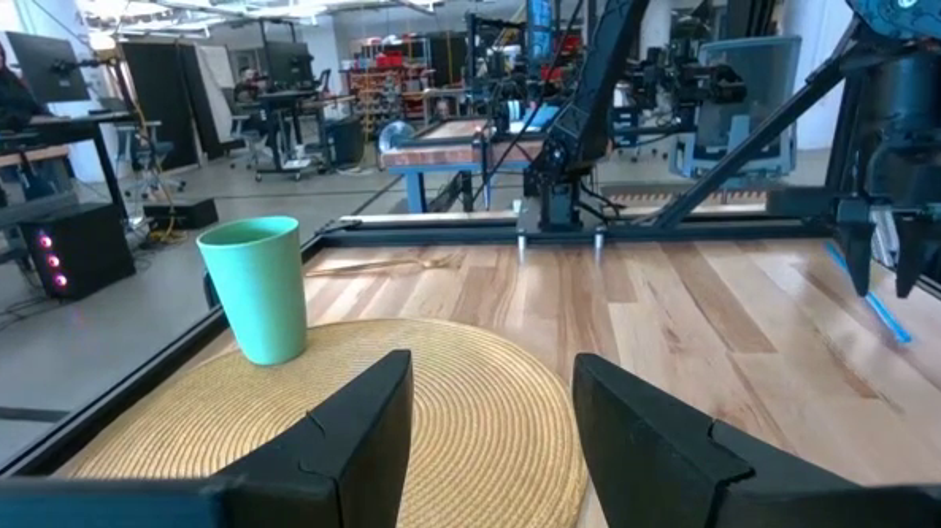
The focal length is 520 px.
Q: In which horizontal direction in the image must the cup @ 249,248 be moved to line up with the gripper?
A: Right.
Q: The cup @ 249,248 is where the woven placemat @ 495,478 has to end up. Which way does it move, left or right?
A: Left.
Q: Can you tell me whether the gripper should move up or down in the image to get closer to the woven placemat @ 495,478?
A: Down.
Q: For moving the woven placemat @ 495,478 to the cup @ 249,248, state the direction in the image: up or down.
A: Up.
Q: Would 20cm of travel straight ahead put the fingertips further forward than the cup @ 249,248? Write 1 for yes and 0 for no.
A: 0
